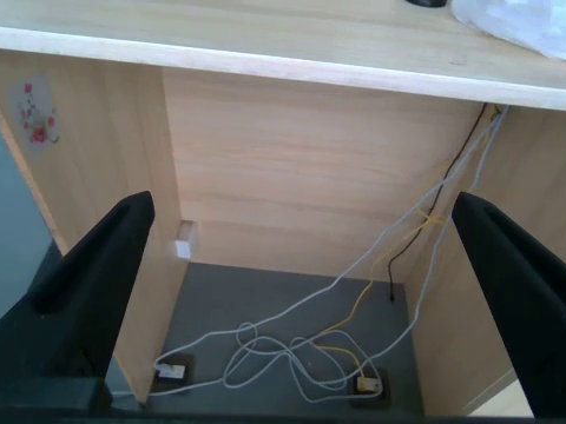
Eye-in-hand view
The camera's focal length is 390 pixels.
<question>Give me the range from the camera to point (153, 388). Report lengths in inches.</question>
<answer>42.0 in</answer>
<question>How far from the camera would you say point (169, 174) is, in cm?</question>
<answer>102.4 cm</answer>
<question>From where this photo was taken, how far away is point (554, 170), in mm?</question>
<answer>701 mm</answer>
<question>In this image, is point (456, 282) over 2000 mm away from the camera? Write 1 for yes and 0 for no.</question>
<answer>0</answer>
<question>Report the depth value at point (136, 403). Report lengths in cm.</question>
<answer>99.9 cm</answer>
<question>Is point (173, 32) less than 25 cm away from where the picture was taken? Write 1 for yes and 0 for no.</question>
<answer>0</answer>
